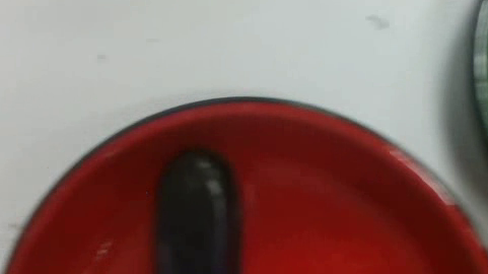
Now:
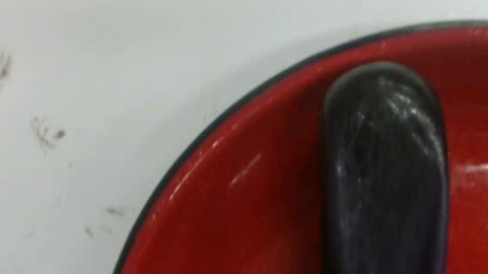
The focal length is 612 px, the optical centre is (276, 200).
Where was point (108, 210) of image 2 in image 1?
[8, 225]
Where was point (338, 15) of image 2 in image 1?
[185, 78]
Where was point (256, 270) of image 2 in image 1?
[117, 271]
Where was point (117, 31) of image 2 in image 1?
[19, 88]
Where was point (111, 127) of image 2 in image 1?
[13, 161]
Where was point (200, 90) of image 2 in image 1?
[81, 134]
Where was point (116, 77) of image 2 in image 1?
[18, 123]
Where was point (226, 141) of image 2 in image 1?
[84, 178]
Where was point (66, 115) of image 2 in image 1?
out of view
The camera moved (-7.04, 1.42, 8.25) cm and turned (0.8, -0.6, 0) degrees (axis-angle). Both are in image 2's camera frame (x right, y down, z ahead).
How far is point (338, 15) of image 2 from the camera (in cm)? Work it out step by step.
Match in image 1: (185, 78)
Lens distortion: small
With the camera's turn undone = (185, 78) rotated by (-0.8, 0.6, 0) degrees = (192, 87)
Parallax in x = 192 - 338 = -146 px
Pixels from centre = 192 - 276 = -84 px
Depth = (focal length × move right - pixels from centre × move ahead) / parallax = (612 × (-7.04) - (-84) × 8.25) / (-146) = (-4308.48 - (-693)) / (-146) = -3615.48 / (-146) = 24.8 cm
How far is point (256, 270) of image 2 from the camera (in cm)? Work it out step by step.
Match in image 1: (117, 271)
Lens distortion: small
With the camera's turn undone = (117, 271) rotated by (-0.8, 0.6, 0) degrees = (124, 279)
Parallax in x = 124 - 256 = -132 px
Pixels from centre = 124 - 276 = -152 px
Depth = (focal length × move right - pixels from centre × move ahead) / parallax = (612 × (-7.04) - (-152) × 8.25) / (-132) = (-4308.48 - (-1254)) / (-132) = -3054.48 / (-132) = 23.1 cm
